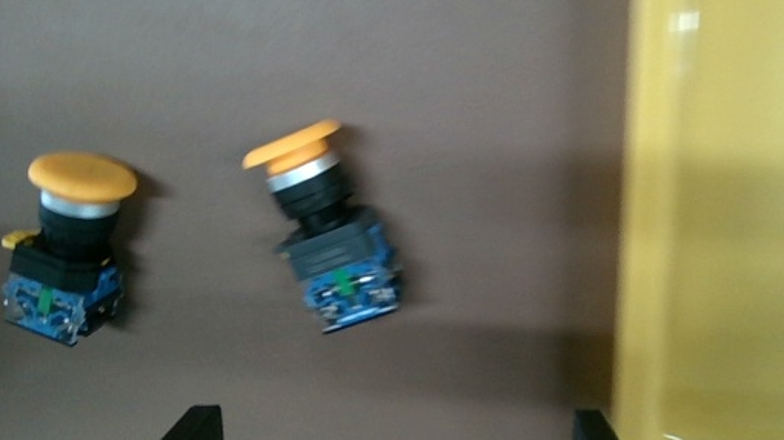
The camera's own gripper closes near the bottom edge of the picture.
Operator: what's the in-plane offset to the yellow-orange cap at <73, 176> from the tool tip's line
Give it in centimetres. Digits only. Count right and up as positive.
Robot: -13.9, +6.2
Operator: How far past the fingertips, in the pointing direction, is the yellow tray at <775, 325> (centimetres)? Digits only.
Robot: 8.4
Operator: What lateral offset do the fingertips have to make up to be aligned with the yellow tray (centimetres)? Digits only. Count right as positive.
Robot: +15.1
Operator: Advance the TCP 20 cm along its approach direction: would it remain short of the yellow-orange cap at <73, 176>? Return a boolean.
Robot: false
